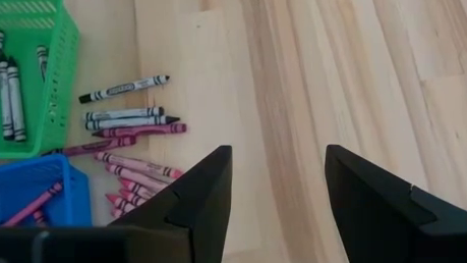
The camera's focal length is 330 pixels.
How far are the gripper fingertips from the pink crayon located at (175, 127)? Answer in metres. Number only. 0.225
Tell me the gap between the fingertips and the green basket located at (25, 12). Answer in metres. Number only. 0.332
